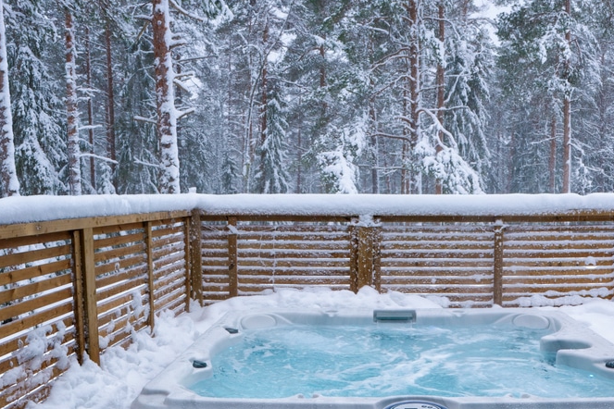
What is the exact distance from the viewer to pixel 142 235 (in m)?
4.30

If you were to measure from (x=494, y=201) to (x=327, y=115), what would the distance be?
6.89 metres

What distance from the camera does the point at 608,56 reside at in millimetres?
16461

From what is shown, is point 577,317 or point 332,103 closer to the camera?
point 577,317

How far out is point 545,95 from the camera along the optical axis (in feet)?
45.4

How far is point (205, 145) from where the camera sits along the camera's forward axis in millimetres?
17154

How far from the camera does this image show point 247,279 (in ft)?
17.9

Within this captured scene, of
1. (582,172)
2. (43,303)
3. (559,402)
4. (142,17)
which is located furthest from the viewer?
(582,172)

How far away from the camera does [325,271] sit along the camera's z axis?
5.42m

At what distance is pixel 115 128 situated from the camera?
14399 millimetres

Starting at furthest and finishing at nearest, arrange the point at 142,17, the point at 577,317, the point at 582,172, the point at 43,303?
the point at 582,172, the point at 142,17, the point at 577,317, the point at 43,303

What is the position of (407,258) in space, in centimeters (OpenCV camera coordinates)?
(95, 50, 532)

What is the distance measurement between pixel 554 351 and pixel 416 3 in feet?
23.3

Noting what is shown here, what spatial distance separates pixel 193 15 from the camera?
7.24 metres

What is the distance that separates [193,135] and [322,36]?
644 cm

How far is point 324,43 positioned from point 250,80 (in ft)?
18.1

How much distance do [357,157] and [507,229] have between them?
4.73 meters

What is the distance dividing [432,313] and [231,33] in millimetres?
12570

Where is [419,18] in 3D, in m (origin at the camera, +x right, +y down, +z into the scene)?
(1.82, -2.98, 9.26)

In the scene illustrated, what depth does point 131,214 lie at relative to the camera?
3.99m

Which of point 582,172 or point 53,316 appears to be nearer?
point 53,316

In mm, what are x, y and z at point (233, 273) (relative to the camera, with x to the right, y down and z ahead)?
(-655, 638, 5447)

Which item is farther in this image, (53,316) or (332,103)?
(332,103)
